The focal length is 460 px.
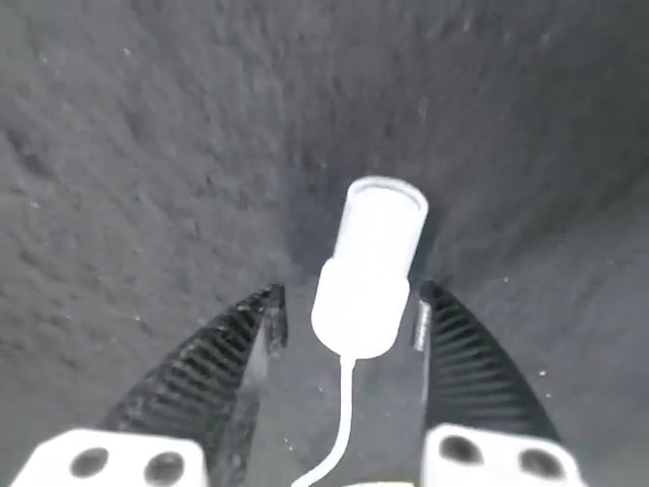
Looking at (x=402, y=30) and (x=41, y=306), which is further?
(x=41, y=306)

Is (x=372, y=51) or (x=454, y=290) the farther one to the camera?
(x=454, y=290)

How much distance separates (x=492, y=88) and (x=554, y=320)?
78 millimetres

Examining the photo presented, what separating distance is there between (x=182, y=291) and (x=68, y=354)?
5.3 centimetres

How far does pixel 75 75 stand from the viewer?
0.330ft

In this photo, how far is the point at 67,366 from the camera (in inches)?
6.23

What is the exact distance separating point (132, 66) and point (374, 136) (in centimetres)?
5.5

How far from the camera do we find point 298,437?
0.182 m

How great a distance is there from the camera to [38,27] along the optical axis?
9.5cm

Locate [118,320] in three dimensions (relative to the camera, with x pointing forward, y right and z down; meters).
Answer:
(0.144, -0.067, 0.024)

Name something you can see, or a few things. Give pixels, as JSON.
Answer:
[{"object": "thin tube", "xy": [343, 427]}]

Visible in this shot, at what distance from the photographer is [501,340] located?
146mm

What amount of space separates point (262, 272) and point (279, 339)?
0.020m

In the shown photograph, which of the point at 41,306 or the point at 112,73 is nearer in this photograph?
the point at 112,73

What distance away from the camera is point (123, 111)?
4.16 inches

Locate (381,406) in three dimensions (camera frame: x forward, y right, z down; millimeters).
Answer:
(168, 18, 60)

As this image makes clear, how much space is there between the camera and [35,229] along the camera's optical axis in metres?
0.124

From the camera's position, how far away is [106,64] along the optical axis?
9.9 centimetres
